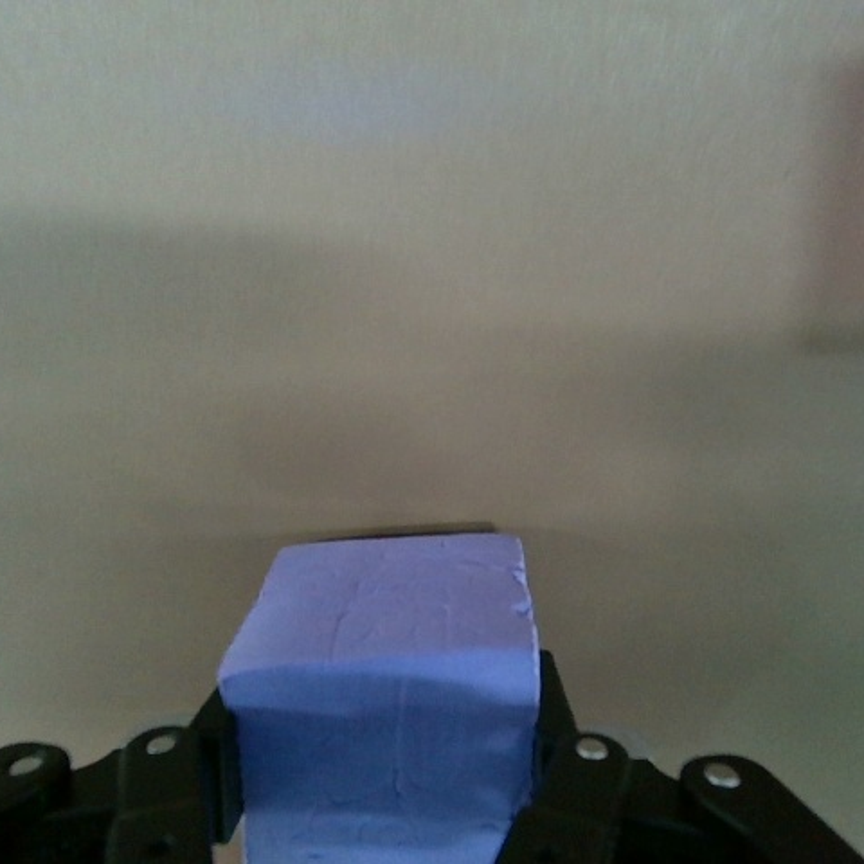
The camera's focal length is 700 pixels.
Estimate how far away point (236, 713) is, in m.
0.127
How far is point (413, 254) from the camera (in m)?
0.157
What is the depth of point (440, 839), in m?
0.127
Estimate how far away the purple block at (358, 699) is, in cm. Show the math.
Actual size: about 5.6 cm
Edge pixels: (225, 699), (537, 699)
Size in the image = 537 - 225 = 312 px
Depth = focal length * actual size / size in the image = 700 * 5.6 / 312 = 12.6 cm
